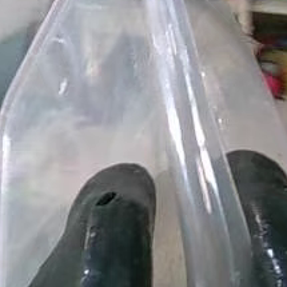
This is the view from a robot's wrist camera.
What's the depth of the spot at x=258, y=215 in this frame? Use cm. Number only. Answer: 7.2
What's the depth of the spot at x=79, y=202 in this frame? Use cm. Number only. Answer: 7.8
What's the depth of the spot at x=226, y=283 in this frame? Use cm. Number only. Answer: 7.1
What's the depth of the spot at x=191, y=230 in this frame? Use cm. Number only. Answer: 7.5
What's the depth of the spot at x=30, y=151 in this frame? Use cm. Number only. Answer: 17.4
